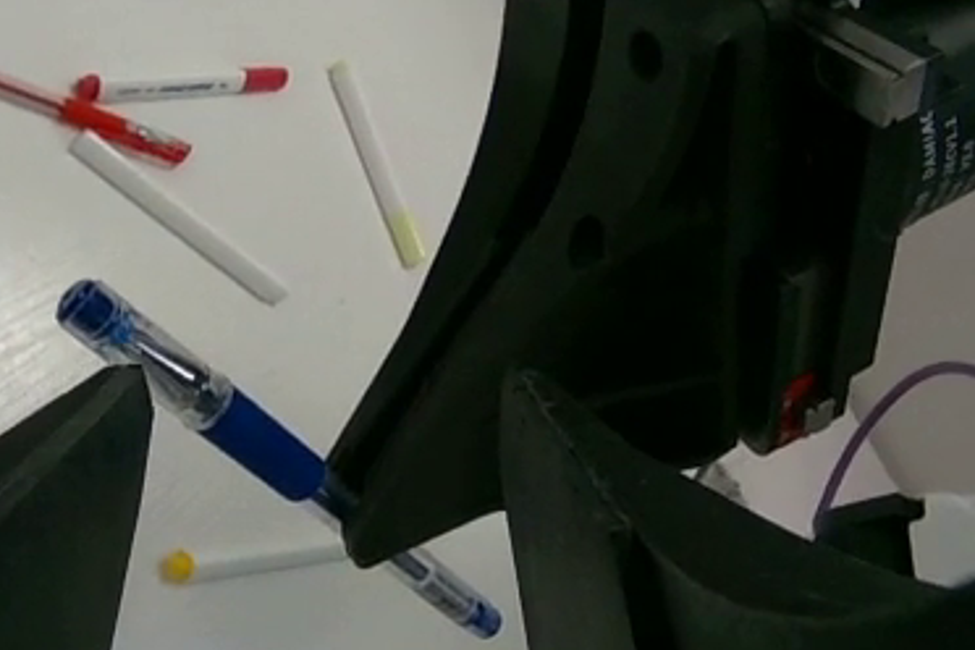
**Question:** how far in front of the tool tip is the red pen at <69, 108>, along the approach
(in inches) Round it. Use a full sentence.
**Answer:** Along the gripper's pointing direction, the red pen at <69, 108> lies ahead of the fingertips by 10 in.

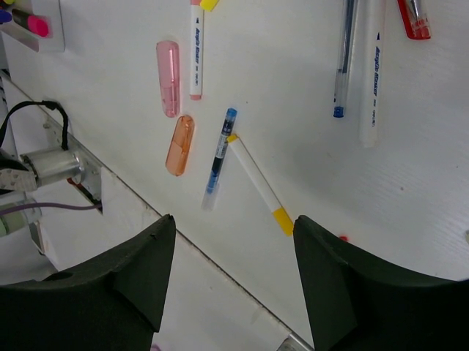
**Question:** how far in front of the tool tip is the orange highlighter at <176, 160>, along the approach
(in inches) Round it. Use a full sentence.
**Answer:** Along the gripper's pointing direction, the orange highlighter at <176, 160> lies ahead of the fingertips by 7 in.

